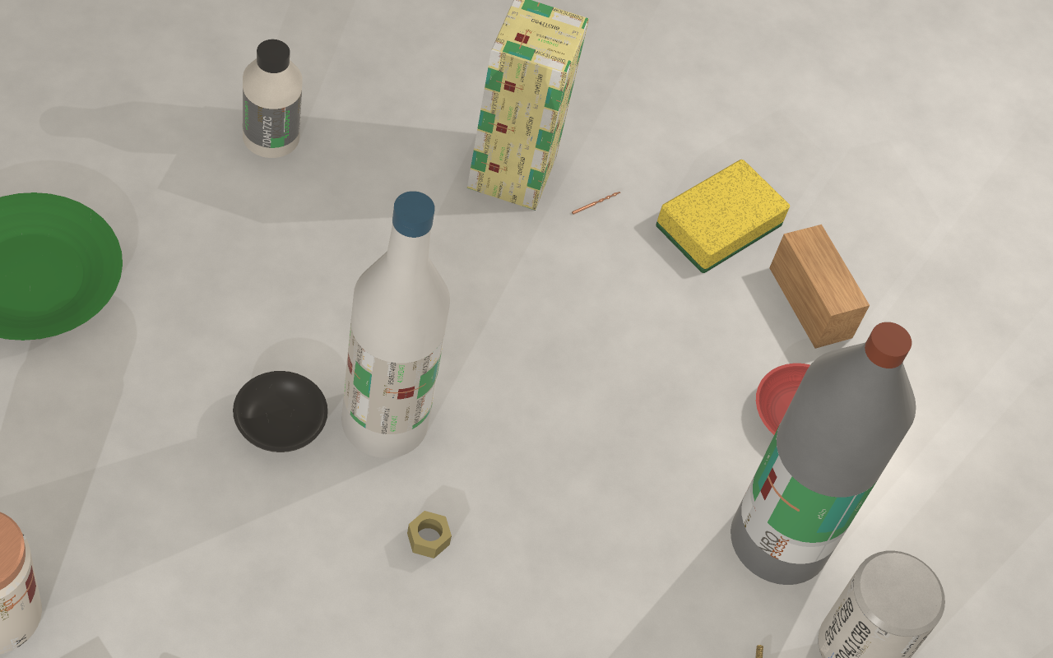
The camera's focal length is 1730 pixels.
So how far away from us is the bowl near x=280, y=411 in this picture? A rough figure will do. Roughly 1.5 m.
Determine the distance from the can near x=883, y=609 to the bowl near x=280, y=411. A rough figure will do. Roughly 0.5 m.
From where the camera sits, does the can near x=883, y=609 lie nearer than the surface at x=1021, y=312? Yes.
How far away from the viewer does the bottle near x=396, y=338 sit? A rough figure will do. Roughly 1.3 m.
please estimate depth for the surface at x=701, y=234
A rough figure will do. Roughly 1.6 m.
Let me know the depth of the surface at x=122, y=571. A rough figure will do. Roughly 1.4 m.
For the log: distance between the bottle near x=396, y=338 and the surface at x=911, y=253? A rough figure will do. Roughly 0.6 m.
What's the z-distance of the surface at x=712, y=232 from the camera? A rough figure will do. Roughly 1.6 m.
